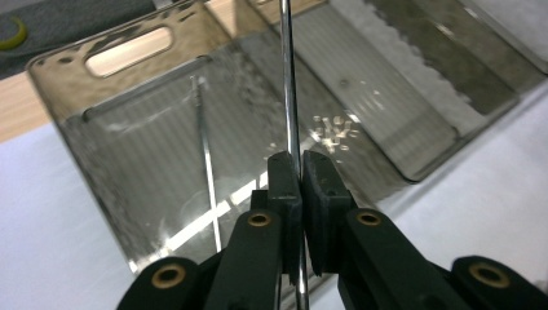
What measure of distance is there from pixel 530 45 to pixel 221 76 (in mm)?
423

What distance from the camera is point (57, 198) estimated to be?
0.820 feet

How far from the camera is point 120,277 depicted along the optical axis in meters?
0.230

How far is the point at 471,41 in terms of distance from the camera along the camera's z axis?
30.5cm

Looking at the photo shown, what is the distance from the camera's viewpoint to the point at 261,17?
26.4cm

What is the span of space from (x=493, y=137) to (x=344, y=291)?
353mm

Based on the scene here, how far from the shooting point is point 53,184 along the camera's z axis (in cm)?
25.5

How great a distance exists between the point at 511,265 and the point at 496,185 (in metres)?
0.082

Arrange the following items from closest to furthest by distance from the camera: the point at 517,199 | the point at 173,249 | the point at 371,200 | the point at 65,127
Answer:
the point at 65,127 < the point at 173,249 < the point at 371,200 < the point at 517,199

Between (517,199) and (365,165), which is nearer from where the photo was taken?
(365,165)

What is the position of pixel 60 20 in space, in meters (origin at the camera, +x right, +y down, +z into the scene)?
(-0.793, -0.503, 1.035)

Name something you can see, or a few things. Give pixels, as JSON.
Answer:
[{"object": "metal chopstick", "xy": [288, 78]}]

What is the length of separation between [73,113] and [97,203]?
14.3 centimetres

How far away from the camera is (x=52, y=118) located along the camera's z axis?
200 millimetres

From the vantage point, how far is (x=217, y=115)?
29.9cm

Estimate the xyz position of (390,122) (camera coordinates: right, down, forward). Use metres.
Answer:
(0.135, -0.037, 0.318)

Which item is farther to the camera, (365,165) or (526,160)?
(526,160)

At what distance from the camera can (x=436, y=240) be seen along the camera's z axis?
10.62 inches
